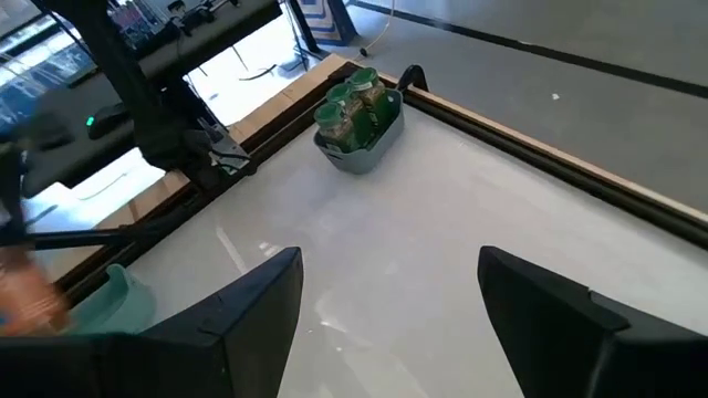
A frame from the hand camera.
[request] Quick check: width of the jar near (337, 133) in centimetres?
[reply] roughly 5.1 cm
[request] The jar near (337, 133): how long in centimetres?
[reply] roughly 8.1 cm
